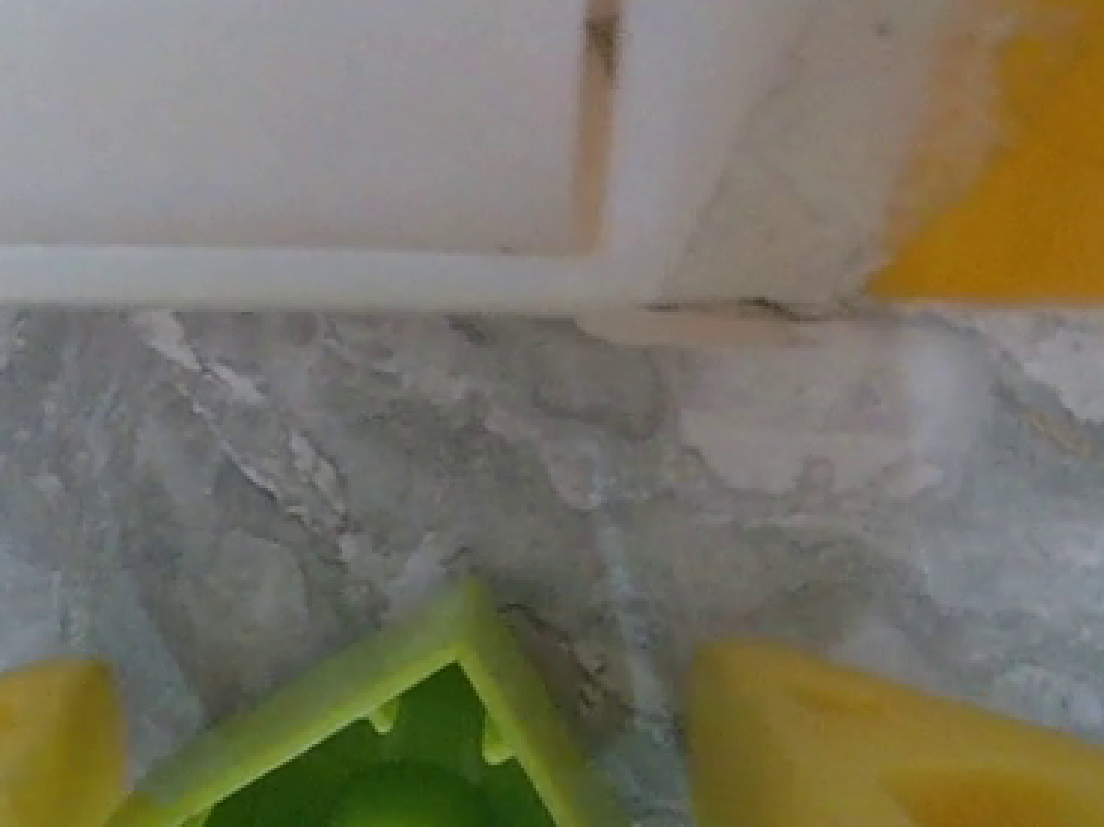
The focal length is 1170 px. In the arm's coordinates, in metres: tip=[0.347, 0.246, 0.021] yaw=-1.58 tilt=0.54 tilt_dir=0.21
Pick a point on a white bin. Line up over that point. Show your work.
White bin: at (25, 90)
Going straight down, the gripper lands at: (401, 708)
Gap right in the picture: about -0.014 m
Gap up in the picture: about 0.042 m
Picture right, in the arm's axes = (cos(yaw), sin(yaw)) = (cos(-1.58), sin(-1.58)) = (-0.009, -1.000)
Picture up, in the arm's axes = (-sin(yaw), cos(yaw)) = (1.000, -0.009)
Move = gap right * picture right + gap up * picture up = -0.014 * (-0.009, -1.000) + 0.042 * (1.000, -0.009) = (0.042, 0.014) m
Target = tip + move = (0.347, 0.246) + (0.042, 0.014) = (0.389, 0.260) m
Distance to move = sqrt(0.042^2 + 0.014^2) = 0.044 m
Lined up to begin with (within 0.02 m)? 0.044 >= 0.02, so no
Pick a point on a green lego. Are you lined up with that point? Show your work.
Green lego: at (355, 819)
Going straight down, the gripper lands at: (401, 708)
Gap right in the picture: about -0.002 m
Gap up in the picture: about -0.005 m
Picture right, in the arm's axes = (cos(yaw), sin(yaw)) = (cos(-1.58), sin(-1.58)) = (-0.009, -1.000)
Picture up, in the arm's axes = (-sin(yaw), cos(yaw)) = (1.000, -0.009)
Move = gap right * picture right + gap up * picture up = -0.002 * (-0.009, -1.000) + (-0.005) * (1.000, -0.009) = (-0.005, 0.002) m
Target = tip + move = (0.347, 0.246) + (-0.005, 0.002) = (0.342, 0.248) m
Distance to move = sqrt((-0.005)^2 + 0.002^2) = 0.005 m
Lined up (within 0.02 m)? 0.005 < 0.02, so yes
